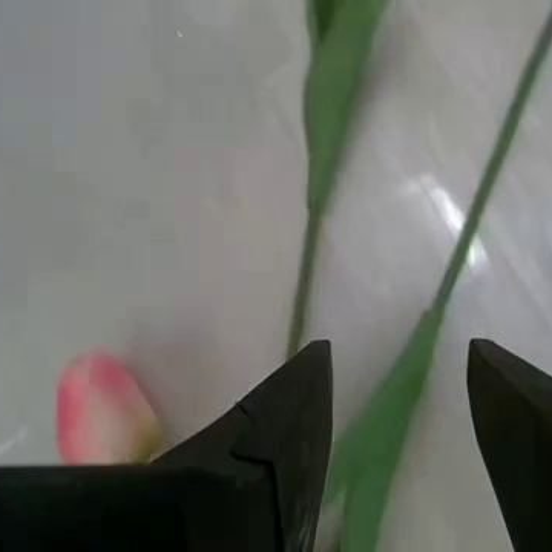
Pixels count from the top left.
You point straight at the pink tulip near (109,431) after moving 9.2 cm left and 5.1 cm down.
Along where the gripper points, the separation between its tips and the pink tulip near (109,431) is 4.3 cm.
